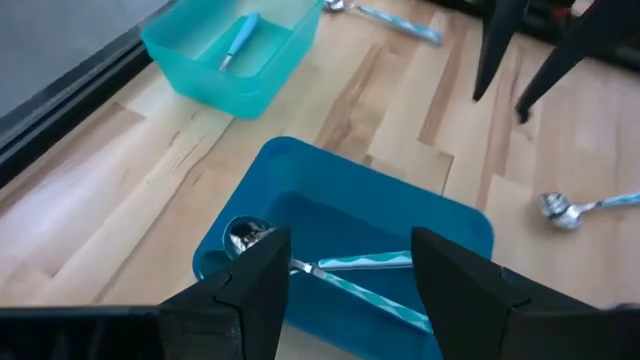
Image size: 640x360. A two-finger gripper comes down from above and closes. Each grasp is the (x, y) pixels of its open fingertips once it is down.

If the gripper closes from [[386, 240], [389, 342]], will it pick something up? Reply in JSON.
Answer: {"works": true}

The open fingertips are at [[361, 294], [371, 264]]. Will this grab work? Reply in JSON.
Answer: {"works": false, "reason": "too_narrow"}

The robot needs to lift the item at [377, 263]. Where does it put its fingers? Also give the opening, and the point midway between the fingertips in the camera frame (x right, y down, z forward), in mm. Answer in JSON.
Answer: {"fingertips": [[354, 319], [377, 243]], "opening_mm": 66, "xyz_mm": [36, 78, 265]}

